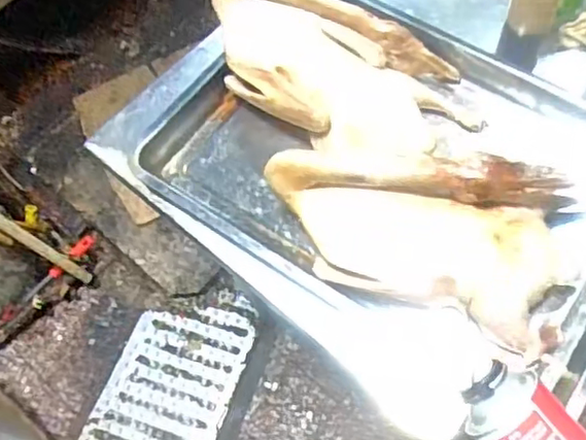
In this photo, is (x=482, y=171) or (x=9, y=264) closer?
(x=482, y=171)

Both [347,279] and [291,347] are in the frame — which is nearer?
[347,279]

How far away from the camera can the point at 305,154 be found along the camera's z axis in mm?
720

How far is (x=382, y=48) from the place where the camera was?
828 mm

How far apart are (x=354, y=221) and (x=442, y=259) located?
104 millimetres

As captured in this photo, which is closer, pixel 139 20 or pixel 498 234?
pixel 498 234

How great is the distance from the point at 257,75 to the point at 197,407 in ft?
3.036

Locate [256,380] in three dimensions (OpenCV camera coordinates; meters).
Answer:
(-0.079, 0.365, 1.490)

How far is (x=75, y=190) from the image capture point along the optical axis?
1745 millimetres

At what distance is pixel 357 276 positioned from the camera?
2.325ft

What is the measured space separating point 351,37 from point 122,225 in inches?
40.93

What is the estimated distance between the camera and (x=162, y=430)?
1480 millimetres

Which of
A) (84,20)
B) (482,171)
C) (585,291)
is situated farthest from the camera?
(84,20)

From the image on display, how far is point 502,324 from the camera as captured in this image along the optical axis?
25.83 inches

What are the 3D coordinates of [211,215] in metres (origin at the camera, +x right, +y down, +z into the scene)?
(-0.094, -0.005, 0.776)

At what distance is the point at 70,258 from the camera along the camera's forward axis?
5.176 feet

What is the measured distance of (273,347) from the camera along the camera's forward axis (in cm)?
151.0

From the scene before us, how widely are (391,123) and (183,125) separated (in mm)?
278

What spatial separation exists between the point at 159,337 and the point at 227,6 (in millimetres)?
945

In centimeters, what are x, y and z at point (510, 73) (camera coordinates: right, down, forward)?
(28.8, -19.4, 83.4)

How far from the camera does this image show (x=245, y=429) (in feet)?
4.750

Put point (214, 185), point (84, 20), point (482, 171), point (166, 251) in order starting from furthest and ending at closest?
1. point (84, 20)
2. point (166, 251)
3. point (214, 185)
4. point (482, 171)

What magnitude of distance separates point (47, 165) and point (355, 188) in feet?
4.214
